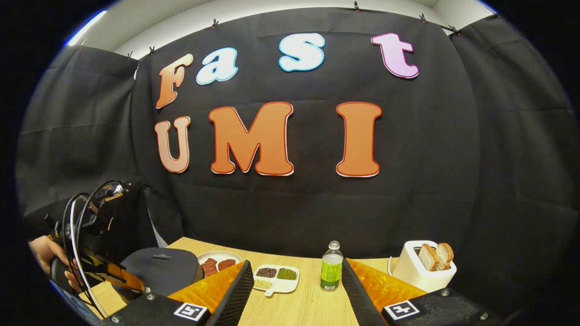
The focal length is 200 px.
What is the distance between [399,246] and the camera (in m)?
0.636

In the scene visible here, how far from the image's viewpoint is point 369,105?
64.2 cm

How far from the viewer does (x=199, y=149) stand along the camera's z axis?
79.2 cm

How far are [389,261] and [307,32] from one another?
1.137m

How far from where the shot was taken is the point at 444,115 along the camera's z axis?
1.860 feet

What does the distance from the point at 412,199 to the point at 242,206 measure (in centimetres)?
69.9

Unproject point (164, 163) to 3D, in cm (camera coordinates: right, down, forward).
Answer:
(-66.1, -1.0, 84.8)

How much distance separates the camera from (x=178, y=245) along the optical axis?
734mm

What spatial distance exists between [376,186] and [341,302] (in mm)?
478

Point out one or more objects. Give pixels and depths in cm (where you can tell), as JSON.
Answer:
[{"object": "green-labelled bottle", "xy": [332, 268], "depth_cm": 44.3}, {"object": "dark domed rice cooker", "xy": [163, 269]}, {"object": "light wooden table", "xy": [295, 316], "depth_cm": 35.0}, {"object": "toaster", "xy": [418, 268], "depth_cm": 32.7}]

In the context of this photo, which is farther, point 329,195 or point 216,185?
point 216,185

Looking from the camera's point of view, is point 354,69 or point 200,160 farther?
point 200,160

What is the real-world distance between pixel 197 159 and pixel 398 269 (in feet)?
3.065

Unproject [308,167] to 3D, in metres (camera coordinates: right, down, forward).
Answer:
(0.068, 0.020, 0.705)

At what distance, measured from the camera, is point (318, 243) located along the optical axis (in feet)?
2.344

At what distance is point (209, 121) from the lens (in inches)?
30.31

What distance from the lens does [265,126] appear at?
0.721 metres

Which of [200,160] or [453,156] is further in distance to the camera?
[200,160]
